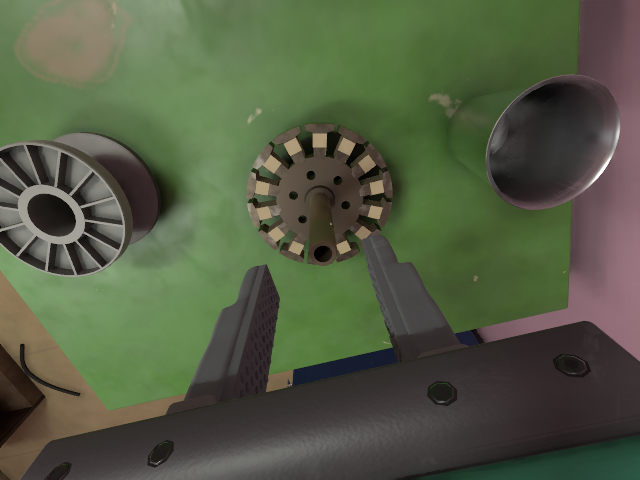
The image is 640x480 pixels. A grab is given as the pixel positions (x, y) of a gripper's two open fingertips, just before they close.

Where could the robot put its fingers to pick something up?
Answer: [[273, 221], [368, 239]]

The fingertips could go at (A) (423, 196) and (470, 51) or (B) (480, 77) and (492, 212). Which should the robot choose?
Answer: B

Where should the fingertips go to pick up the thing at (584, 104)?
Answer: [[492, 206], [554, 64]]

